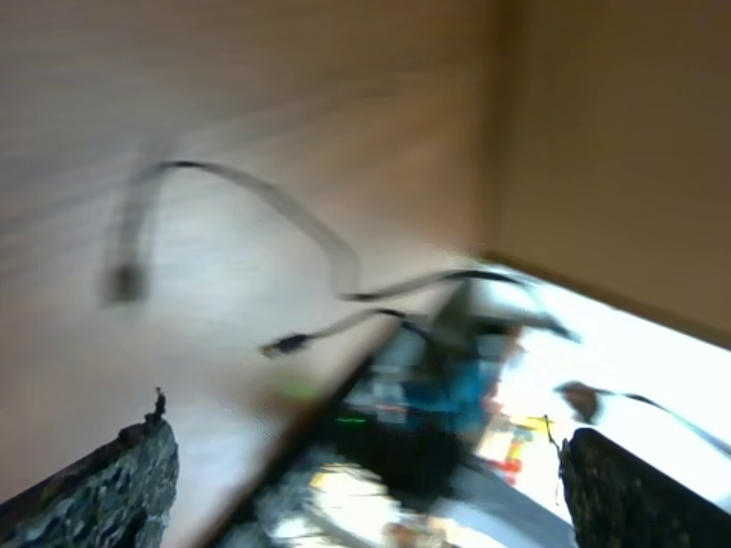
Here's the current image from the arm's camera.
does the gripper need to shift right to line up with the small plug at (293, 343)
No

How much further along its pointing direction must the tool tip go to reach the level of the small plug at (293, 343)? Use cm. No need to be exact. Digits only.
31

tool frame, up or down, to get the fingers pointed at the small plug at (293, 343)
down

